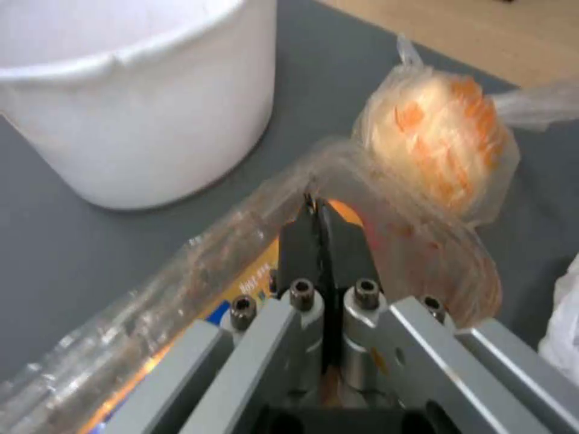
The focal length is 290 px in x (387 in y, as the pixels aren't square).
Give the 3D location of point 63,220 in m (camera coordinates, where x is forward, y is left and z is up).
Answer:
(0.220, 0.171, -0.002)

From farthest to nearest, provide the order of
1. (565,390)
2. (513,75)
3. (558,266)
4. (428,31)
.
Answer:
(428,31) → (513,75) → (558,266) → (565,390)

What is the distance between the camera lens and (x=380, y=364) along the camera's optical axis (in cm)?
8.6

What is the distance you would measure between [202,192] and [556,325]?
21.3 centimetres

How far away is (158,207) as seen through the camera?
0.719 ft

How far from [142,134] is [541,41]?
38.5 cm

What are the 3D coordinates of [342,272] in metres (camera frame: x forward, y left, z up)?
(0.100, -0.018, -0.014)

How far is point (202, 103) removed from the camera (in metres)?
0.182

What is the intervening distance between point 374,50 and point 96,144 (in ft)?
0.892

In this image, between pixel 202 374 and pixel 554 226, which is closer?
pixel 202 374

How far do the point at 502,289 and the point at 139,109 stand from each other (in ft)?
0.694

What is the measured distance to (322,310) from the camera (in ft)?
0.299

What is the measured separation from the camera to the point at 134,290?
177 mm

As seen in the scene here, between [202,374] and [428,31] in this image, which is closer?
[202,374]

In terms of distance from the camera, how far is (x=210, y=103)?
0.608 feet

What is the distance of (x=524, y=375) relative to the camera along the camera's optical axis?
0.209 feet

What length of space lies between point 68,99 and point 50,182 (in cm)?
13.3

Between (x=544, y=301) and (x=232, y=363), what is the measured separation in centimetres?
17.3

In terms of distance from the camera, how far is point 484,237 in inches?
6.89

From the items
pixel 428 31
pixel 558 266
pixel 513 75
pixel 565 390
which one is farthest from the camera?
pixel 428 31

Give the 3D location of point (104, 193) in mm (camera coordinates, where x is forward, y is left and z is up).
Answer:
(203, 129, 12)

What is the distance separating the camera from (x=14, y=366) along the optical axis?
0.161 m

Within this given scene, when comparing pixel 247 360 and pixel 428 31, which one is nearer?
pixel 247 360
